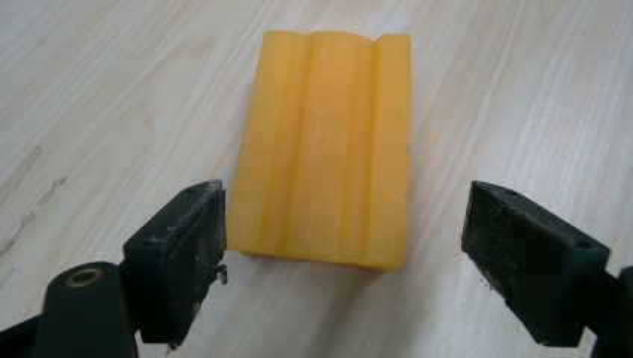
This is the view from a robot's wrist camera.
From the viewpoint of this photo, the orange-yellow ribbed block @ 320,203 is 127 millimetres away.
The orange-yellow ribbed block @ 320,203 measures 68 millimetres across.
